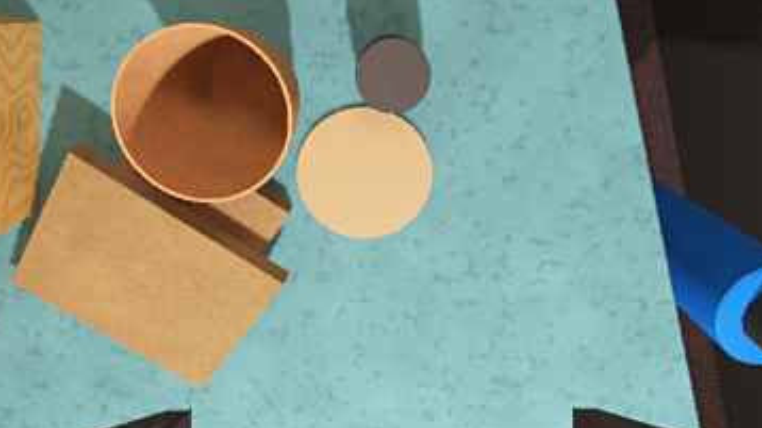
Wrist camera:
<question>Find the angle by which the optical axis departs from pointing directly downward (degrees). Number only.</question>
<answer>19</answer>
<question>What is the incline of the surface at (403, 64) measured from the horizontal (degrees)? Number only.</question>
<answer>0</answer>
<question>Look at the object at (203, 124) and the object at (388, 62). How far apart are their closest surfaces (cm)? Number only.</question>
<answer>3.7</answer>
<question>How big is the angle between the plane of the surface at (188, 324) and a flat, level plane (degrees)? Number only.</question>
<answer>14</answer>
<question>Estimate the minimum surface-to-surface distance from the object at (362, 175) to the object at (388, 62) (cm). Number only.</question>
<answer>0.5</answer>
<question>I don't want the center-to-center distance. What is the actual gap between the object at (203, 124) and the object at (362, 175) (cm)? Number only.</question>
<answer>2.3</answer>
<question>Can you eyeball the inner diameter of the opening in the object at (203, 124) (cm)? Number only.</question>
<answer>8.9</answer>
